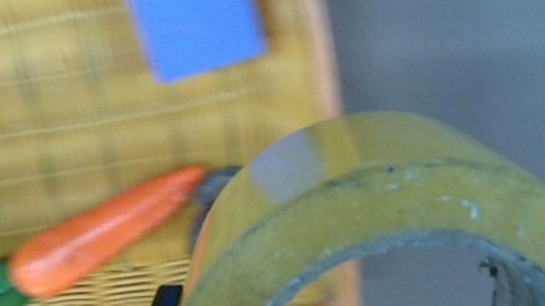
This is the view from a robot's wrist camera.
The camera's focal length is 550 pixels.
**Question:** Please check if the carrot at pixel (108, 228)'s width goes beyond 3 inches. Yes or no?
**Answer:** no

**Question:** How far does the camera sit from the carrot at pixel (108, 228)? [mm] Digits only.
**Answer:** 360

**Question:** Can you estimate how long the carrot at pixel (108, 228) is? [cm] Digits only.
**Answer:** 14.4

